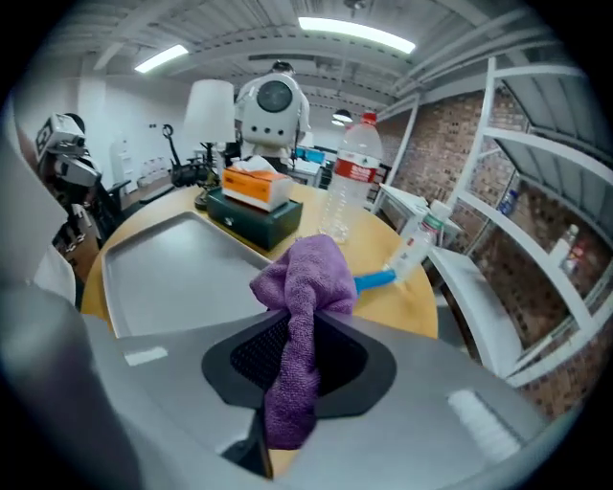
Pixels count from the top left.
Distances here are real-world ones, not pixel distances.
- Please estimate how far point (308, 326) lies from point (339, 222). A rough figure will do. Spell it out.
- thirty-two centimetres
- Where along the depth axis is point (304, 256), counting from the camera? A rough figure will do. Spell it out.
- twelve centimetres
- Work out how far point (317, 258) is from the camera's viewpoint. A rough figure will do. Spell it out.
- twelve centimetres
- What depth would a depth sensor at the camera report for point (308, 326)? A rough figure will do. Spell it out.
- nine centimetres
